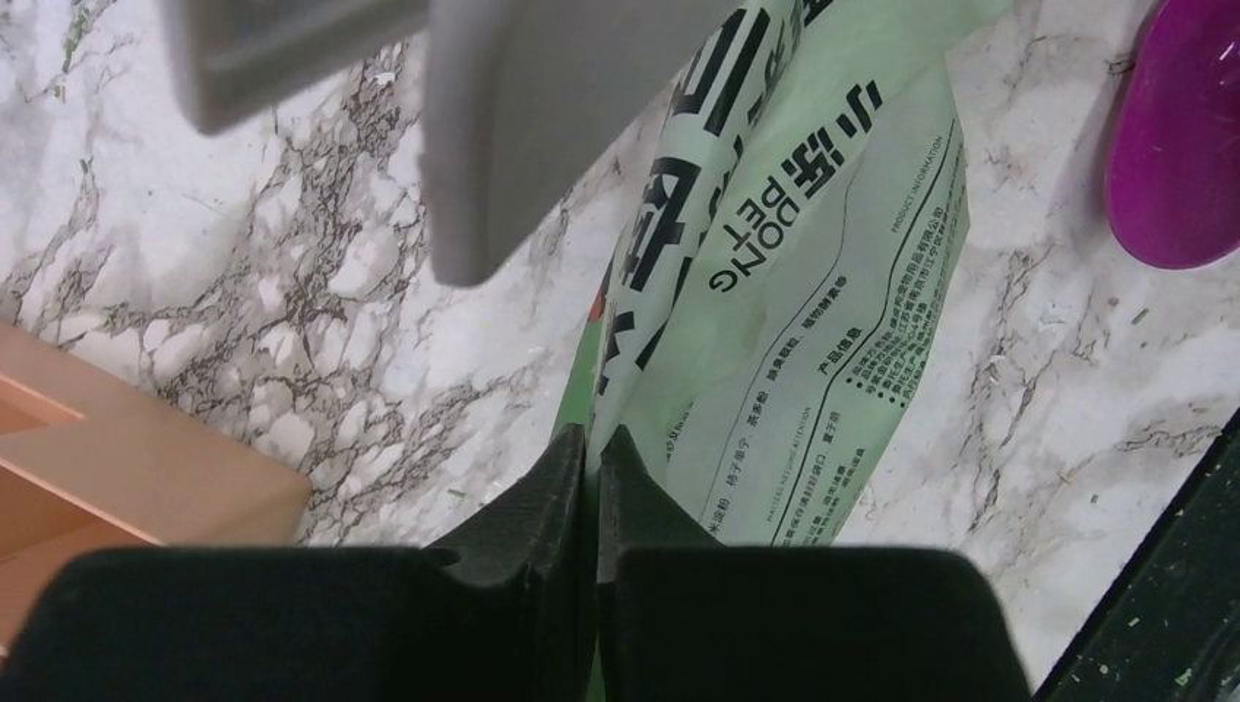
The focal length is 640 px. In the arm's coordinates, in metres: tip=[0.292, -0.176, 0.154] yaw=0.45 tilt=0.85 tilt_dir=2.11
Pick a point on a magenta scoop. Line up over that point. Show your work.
Magenta scoop: pixel (1173, 174)
Where the gripper would land: (637, 392)
Offset right in the image ≈ 0.213 m
Offset up in the image ≈ 0.088 m
Image right, in the arm's axes = (cos(yaw), sin(yaw)) = (cos(0.45), sin(0.45)) = (0.900, 0.435)
Image up, in the arm's axes = (-sin(yaw), cos(yaw)) = (-0.435, 0.900)
Move = offset right × image right + offset up × image up = 0.213 × (0.900, 0.435) + 0.088 × (-0.435, 0.900) = (0.153, 0.172) m
Goal = tip + move = (0.292, -0.176) + (0.153, 0.172) = (0.445, -0.004) m
Length of the move = √(0.153² + 0.172²) = 0.230 m
Already lined up (within 0.02 m)? 0.230 ≥ 0.02, so no
